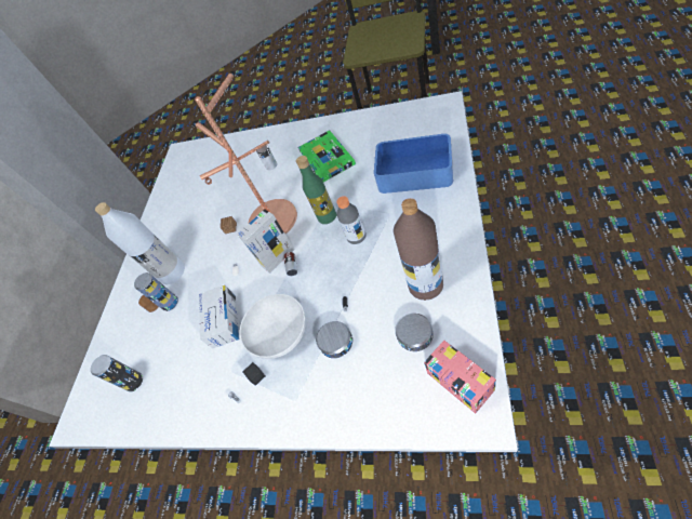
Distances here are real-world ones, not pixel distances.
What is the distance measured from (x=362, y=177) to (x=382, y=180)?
4.74 inches

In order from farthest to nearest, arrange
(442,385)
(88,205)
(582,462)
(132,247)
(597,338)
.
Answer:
(88,205) > (597,338) > (582,462) > (132,247) > (442,385)

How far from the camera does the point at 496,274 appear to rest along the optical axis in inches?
76.26

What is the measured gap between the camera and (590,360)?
164.1cm

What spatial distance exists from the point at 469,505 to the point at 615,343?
2.679 feet

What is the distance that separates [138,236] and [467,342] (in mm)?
876

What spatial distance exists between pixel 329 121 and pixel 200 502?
154.9 centimetres

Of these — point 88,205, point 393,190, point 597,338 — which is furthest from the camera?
point 88,205

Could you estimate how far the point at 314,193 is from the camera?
1167 millimetres

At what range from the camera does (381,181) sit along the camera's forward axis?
124.7cm

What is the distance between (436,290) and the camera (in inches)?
40.76

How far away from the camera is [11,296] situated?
1820 mm

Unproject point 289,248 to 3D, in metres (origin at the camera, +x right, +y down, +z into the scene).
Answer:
(-0.162, -0.032, 1.236)

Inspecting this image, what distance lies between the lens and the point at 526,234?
6.602 feet

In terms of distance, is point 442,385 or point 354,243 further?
point 354,243

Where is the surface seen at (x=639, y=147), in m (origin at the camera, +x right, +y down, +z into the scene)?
(1.435, -0.547, 2.119)

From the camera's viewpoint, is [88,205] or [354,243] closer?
[354,243]

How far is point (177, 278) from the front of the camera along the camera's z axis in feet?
4.27

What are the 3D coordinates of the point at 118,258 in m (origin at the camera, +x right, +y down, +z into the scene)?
(-1.203, -0.003, 2.292)

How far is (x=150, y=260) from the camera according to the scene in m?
1.21

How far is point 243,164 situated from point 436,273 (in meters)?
0.87

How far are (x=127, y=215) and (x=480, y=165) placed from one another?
70.45 inches

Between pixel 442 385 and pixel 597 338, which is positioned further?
pixel 597 338
